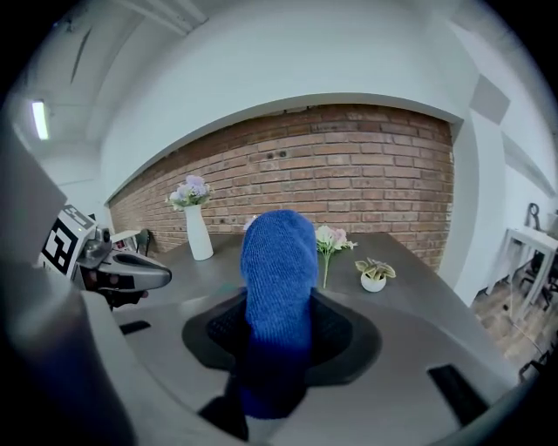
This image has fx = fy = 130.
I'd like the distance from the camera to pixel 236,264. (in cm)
47.4
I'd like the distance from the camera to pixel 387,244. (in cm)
48.6
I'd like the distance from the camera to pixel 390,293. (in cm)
25.0
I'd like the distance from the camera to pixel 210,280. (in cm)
37.8
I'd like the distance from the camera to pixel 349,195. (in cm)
62.0
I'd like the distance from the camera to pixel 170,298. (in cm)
28.6
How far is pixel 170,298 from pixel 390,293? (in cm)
59.7
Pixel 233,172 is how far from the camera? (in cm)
74.2
